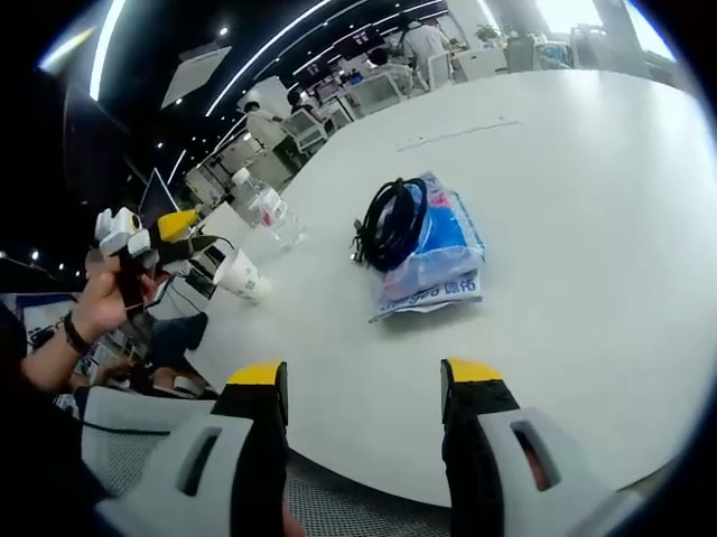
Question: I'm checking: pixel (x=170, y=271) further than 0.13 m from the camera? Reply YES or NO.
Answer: YES

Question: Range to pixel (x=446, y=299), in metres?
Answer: 0.189 m

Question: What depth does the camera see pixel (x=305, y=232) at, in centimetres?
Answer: 45.4 cm

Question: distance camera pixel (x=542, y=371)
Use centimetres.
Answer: 12.0 cm

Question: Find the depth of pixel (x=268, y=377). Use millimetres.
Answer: 85 mm

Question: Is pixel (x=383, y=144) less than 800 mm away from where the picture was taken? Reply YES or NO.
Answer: YES

